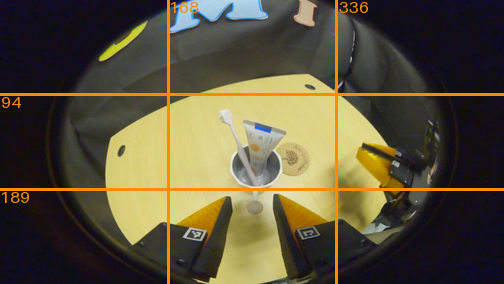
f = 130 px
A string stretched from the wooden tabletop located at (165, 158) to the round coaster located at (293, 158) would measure 34.5 centimeters.
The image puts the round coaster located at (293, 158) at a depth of 29.7 centimeters.
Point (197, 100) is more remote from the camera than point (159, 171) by 16.8 centimeters.
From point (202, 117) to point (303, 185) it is 37.4 centimeters.
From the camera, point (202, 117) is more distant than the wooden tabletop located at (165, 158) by 9.0 centimeters.
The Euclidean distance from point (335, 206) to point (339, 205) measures 1.2 centimeters.
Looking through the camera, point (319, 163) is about 29.2 centimeters away.
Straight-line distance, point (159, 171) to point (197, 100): 32.5 centimeters.
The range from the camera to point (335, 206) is 22.3 centimeters.
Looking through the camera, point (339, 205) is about 22.3 centimeters away.
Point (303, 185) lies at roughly 26.1 centimeters from the camera.
